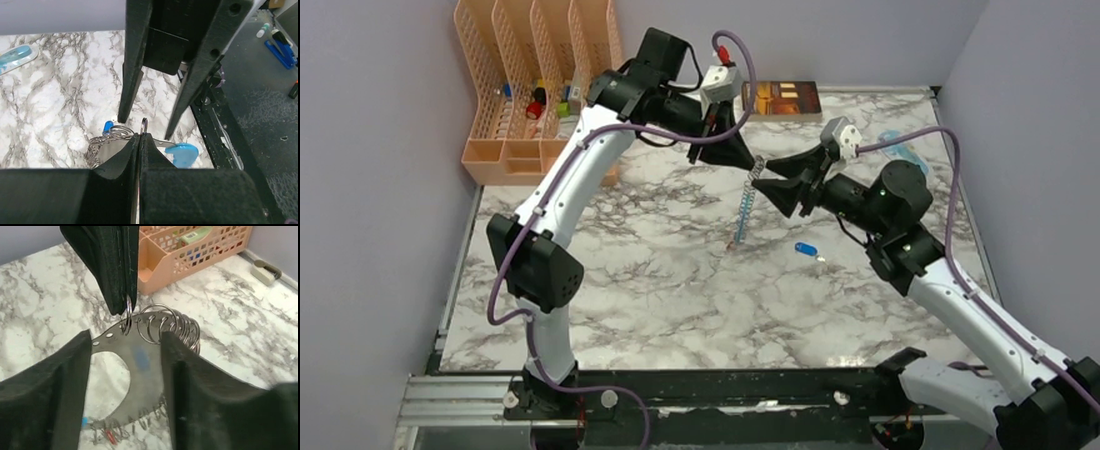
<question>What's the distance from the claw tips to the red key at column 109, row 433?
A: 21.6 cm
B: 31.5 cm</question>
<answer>B</answer>
